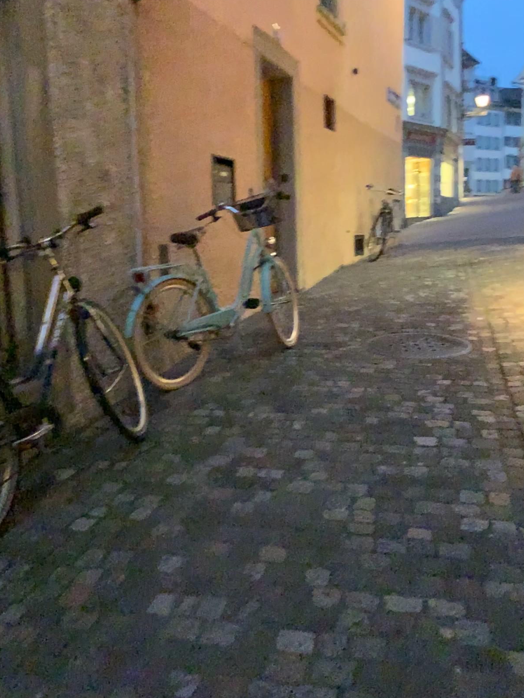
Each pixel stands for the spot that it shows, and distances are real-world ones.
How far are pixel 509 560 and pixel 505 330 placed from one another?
303 cm

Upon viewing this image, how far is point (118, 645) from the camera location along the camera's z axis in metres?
1.87

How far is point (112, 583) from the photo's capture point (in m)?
2.16

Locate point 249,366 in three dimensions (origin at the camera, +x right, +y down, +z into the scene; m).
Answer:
(-0.08, 0.11, 4.39)

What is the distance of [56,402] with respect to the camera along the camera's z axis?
3305 mm

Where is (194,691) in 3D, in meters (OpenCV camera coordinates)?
(-0.16, 0.83, 1.70)

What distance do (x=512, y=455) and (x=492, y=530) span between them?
2.17 ft

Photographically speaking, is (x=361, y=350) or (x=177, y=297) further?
(x=361, y=350)

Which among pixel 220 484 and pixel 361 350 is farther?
pixel 361 350

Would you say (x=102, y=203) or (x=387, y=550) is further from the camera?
(x=102, y=203)

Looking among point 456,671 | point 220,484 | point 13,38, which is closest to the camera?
point 456,671

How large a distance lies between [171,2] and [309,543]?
3.61 m

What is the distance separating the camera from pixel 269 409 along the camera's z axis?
11.7 ft

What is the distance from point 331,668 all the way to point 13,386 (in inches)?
75.1

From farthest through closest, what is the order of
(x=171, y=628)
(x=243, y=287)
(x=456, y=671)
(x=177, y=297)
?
(x=243, y=287) > (x=177, y=297) > (x=171, y=628) > (x=456, y=671)

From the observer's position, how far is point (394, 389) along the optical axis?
382 cm

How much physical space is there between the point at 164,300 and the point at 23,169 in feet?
4.10

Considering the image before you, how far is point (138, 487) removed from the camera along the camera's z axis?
280 centimetres

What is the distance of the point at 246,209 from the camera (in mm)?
4832

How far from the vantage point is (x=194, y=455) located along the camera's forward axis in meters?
3.05

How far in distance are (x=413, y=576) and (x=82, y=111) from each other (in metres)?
2.69

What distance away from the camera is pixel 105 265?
3705 millimetres

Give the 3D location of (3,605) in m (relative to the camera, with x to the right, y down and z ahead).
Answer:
(-0.77, 0.77, 2.07)
